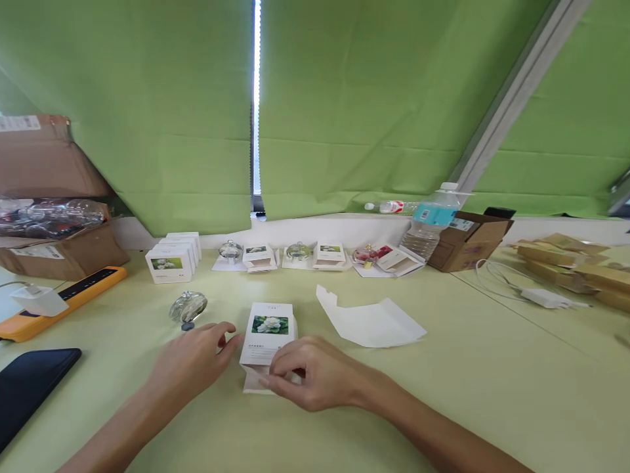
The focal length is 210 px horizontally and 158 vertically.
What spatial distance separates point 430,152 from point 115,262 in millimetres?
1022

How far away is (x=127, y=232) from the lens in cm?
51.2

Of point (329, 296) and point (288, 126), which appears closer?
point (329, 296)

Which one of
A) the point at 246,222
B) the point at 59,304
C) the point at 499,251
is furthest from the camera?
the point at 499,251

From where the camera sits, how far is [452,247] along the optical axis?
0.66 m

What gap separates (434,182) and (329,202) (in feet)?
1.31

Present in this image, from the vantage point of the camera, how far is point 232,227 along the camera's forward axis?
582 mm

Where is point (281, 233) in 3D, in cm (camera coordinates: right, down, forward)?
(-11.0, -1.3, 63.9)

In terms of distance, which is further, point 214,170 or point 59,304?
point 214,170

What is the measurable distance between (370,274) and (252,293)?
0.33 metres

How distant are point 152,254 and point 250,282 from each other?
0.786 ft

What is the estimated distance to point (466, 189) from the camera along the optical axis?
811 millimetres

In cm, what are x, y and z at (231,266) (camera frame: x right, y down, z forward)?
(-23.0, 11.1, 53.3)

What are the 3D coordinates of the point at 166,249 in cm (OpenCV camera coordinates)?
(-34.0, 3.9, 41.5)

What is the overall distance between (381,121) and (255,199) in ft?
1.50

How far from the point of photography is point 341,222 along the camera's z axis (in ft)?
2.22

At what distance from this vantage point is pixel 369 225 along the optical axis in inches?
27.95

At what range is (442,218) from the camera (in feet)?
1.93

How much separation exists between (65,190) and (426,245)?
94.5 cm

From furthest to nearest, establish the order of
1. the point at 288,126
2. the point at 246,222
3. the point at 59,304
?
the point at 246,222, the point at 288,126, the point at 59,304

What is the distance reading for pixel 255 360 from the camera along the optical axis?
0.29 meters

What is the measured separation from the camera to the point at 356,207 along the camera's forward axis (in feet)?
2.53

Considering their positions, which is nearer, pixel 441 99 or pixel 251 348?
pixel 251 348
